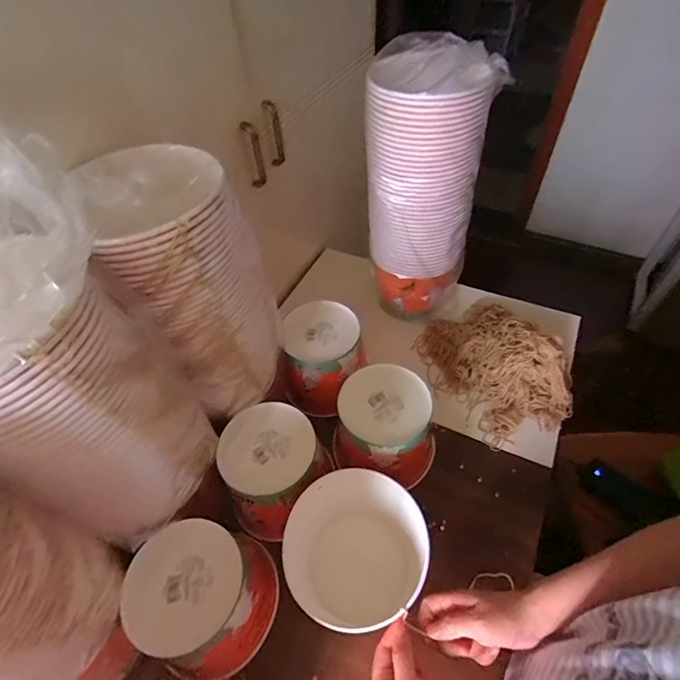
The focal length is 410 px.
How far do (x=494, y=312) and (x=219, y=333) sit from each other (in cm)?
57.1

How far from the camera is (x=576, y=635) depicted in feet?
1.268

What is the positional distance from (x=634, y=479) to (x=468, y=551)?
54.8cm

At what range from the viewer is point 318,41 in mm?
697

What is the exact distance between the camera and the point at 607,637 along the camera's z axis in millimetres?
336

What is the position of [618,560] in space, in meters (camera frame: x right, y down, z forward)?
(0.272, 0.215, 0.401)

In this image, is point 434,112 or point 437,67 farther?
point 437,67

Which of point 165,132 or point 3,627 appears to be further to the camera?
point 165,132

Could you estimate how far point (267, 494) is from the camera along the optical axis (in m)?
0.505

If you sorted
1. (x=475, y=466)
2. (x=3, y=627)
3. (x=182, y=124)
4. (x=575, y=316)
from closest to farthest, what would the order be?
(x=3, y=627)
(x=475, y=466)
(x=182, y=124)
(x=575, y=316)

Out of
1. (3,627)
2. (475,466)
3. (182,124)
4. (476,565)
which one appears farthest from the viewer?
(182,124)

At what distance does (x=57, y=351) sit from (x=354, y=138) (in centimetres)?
76.9

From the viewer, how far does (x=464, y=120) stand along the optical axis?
0.549m

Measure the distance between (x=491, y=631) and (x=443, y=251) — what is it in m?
0.541

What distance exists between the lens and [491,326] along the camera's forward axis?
76.4 cm

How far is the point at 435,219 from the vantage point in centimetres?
67.2

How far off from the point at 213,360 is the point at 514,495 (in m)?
0.485

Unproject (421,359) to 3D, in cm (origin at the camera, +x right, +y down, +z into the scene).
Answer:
(15.7, 3.8, 79.7)

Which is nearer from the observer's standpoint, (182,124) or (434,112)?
(434,112)

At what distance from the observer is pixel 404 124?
55.8 centimetres

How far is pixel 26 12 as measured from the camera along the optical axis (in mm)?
603

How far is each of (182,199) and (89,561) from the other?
365 mm

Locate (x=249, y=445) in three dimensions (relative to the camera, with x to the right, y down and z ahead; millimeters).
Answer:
(-123, 142, 555)
